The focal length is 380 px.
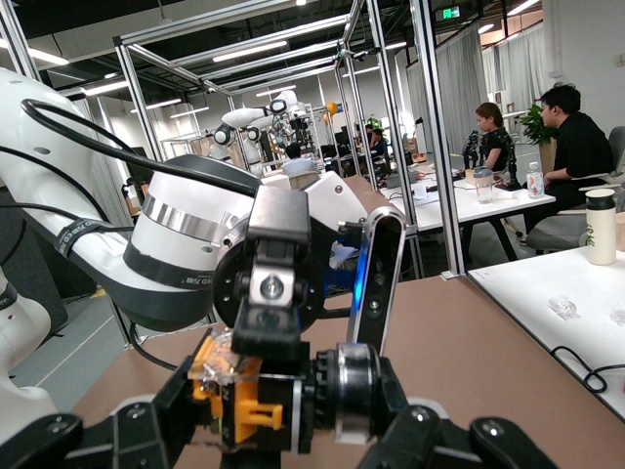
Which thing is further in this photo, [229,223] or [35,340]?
[35,340]

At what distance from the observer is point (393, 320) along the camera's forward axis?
42.87 inches

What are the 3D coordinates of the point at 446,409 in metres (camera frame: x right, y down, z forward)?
(0.255, 0.336, 0.725)

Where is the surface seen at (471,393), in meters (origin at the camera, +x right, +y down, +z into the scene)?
(0.314, 0.315, 0.753)

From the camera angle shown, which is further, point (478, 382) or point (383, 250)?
point (478, 382)

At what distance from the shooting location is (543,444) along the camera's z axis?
2.002 feet

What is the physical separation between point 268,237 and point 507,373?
816 mm

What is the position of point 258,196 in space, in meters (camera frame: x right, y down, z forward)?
(-0.024, -0.017, 0.160)

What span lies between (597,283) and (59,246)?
1.26 m

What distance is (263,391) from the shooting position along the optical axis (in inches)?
4.71

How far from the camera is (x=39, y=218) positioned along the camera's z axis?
0.38 m

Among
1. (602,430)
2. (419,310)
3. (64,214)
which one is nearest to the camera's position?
(64,214)

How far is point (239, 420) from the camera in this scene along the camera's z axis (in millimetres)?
120

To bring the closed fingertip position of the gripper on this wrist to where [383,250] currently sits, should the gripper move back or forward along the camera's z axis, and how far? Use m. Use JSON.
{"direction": "forward", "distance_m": 0.072}

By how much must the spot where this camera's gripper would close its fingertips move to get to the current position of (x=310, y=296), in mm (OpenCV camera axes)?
(8, -25, 55)

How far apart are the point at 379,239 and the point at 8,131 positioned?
1.252 ft

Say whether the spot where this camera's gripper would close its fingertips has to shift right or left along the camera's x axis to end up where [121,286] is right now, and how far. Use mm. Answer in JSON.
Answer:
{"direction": "left", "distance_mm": 161}

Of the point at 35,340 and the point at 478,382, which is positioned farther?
the point at 478,382

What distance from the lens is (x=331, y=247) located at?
9.83 inches

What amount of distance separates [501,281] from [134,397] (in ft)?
3.69

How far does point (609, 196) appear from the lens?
1129 millimetres

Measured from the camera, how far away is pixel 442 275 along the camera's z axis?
131.0 cm

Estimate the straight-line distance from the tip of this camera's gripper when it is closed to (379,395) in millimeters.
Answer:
49

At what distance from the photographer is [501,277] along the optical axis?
1.21 meters

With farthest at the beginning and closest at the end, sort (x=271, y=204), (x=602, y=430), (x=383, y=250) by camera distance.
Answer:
(x=602, y=430), (x=383, y=250), (x=271, y=204)

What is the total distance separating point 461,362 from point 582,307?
15.51 inches

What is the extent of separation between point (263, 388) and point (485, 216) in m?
2.18
